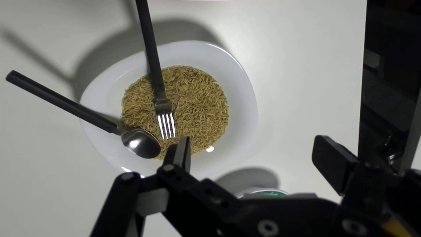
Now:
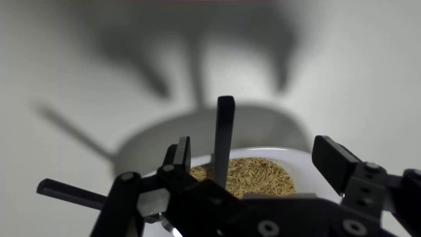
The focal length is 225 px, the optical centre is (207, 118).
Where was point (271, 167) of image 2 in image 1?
[202, 75]
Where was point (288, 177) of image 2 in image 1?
[217, 84]
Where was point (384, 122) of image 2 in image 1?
[278, 29]
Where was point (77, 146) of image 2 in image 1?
[37, 69]
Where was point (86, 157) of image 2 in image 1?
[46, 80]
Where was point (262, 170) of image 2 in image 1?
[195, 78]
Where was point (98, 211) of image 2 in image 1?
[66, 141]
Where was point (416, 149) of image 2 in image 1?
[308, 53]
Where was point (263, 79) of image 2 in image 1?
out of view
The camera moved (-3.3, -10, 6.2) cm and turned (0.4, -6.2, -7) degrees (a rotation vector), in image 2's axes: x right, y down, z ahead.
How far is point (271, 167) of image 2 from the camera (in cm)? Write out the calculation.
In image 1: (202, 75)
Lens distortion: small
Corrected for the turn = (202, 75) rotated by (-0.4, 6.2, 7) degrees = (232, 78)
Shift in y = 78 - 167 = -89 px
Pixels from centre = 78 - 118 = -40 px
Depth = (focal length * move down - pixels from centre * move ahead) / shift = (225 * (-10) - (-40) * 6.2) / (-89) = (-2250 - (-248)) / (-89) = -2002 / (-89) = 22.5 cm
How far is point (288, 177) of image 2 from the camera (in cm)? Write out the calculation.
In image 1: (217, 84)
Lens distortion: small
Corrected for the turn = (217, 84) rotated by (-0.4, 6.2, 7) degrees = (246, 88)
Shift in y = 88 - 177 = -89 px
Pixels from centre = 88 - 118 = -30 px
Depth = (focal length * move down - pixels from centre * move ahead) / shift = (225 * (-10) - (-30) * 6.2) / (-89) = (-2250 - (-186)) / (-89) = -2064 / (-89) = 23.2 cm
